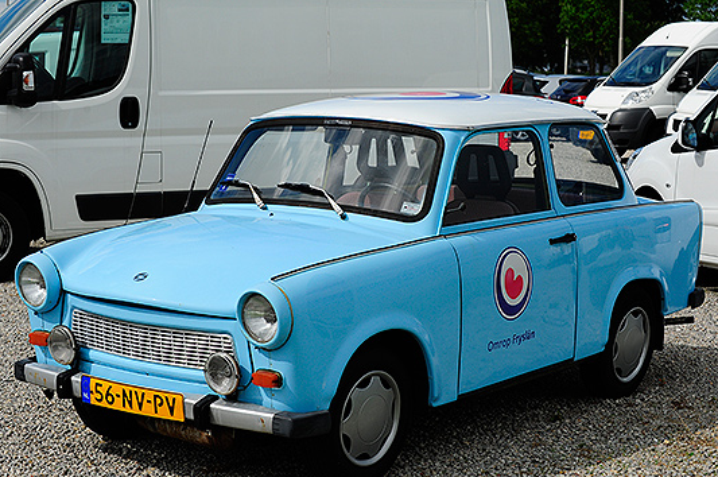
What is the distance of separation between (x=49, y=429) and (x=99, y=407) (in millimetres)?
838

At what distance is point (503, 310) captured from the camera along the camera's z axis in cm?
512

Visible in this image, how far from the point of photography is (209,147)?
9.88 meters

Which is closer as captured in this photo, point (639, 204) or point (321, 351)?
point (321, 351)

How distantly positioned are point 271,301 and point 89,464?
4.99 ft

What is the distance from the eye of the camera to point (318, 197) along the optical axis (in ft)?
17.6

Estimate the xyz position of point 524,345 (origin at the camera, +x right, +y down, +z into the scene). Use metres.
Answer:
(0.80, 0.52, 5.30)

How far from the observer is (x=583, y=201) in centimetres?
589

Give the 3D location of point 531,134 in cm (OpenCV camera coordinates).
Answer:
(90, -54, 570)

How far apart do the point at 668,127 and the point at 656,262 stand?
10.2 m

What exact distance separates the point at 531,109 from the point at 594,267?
2.93ft

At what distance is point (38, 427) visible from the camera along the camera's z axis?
5535 mm

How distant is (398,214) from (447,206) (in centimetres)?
23

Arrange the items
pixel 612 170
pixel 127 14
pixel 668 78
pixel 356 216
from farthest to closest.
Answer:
pixel 668 78
pixel 127 14
pixel 612 170
pixel 356 216

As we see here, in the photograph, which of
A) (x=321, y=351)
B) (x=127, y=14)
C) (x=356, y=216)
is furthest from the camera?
(x=127, y=14)

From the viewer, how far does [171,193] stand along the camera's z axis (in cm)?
968

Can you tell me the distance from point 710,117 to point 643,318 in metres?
3.49

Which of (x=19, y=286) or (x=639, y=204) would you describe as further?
(x=639, y=204)

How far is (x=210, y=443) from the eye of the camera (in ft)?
14.5

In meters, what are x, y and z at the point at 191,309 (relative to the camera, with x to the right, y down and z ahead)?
(-0.66, 0.28, 4.33)

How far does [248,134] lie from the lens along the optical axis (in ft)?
19.6

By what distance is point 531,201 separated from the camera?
556cm
